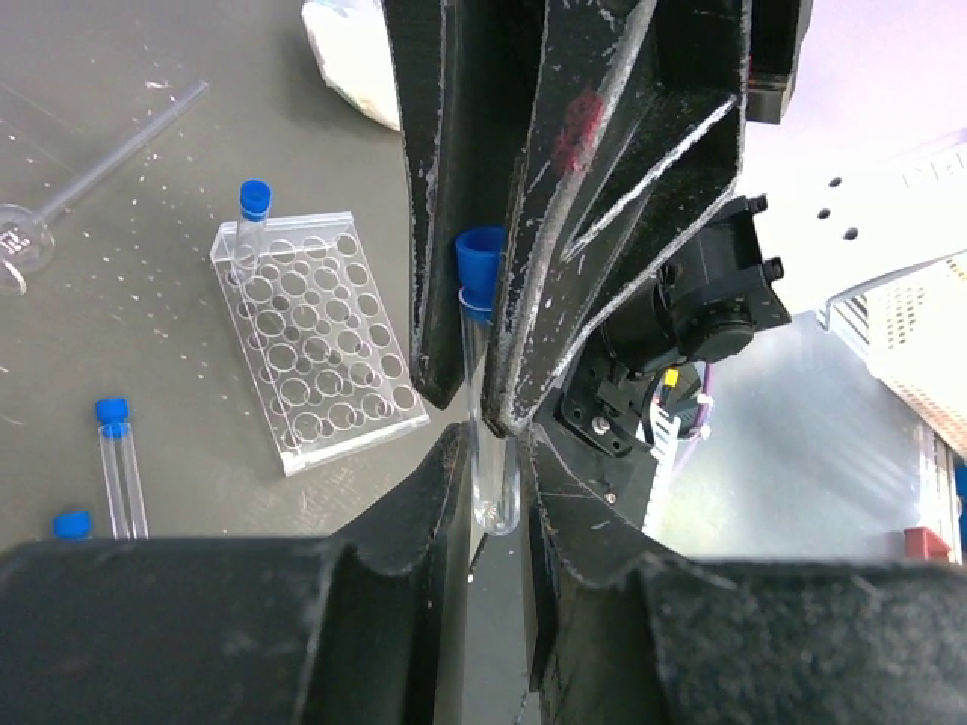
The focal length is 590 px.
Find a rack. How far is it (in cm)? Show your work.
Location: (318, 340)
Edges: (275, 217), (358, 449)
Size in the image = √((358 − 275)² + (449 − 217)²) = 246 px
Actual size ≈ 13.6 cm
Distance = focal length × actual size / size in the image = 590 × 13.6 / 246 = 32.6 cm
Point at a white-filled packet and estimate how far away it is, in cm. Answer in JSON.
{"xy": [351, 61], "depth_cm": 38.5}
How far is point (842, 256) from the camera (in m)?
0.329
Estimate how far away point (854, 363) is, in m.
0.721
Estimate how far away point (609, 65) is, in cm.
8.6
